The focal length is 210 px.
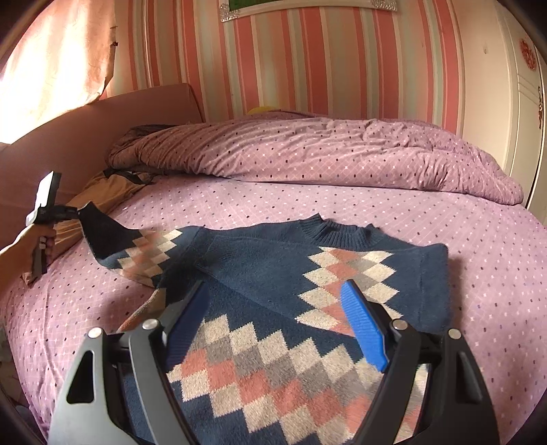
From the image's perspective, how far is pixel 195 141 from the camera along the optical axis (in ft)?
2.451

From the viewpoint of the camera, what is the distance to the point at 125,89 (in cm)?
96.8

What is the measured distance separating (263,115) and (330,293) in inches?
38.41

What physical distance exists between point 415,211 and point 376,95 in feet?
3.811

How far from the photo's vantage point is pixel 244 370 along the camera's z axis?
0.215 metres

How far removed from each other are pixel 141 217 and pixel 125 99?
995 millimetres

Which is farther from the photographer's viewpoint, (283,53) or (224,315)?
(283,53)

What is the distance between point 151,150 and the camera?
0.807m

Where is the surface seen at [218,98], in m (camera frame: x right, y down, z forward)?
(-0.468, -1.066, 1.505)

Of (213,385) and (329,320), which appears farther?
(329,320)

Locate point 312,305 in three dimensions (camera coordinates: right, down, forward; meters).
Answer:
(0.056, 0.115, 0.284)

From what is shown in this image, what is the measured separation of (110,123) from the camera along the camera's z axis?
2.798 feet

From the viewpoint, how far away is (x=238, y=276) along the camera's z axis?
35.4 centimetres

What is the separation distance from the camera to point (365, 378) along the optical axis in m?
0.187

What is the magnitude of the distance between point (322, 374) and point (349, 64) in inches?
64.59

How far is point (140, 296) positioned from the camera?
0.330 m

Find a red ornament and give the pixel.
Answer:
[527,54]

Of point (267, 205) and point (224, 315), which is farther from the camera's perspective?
point (267, 205)
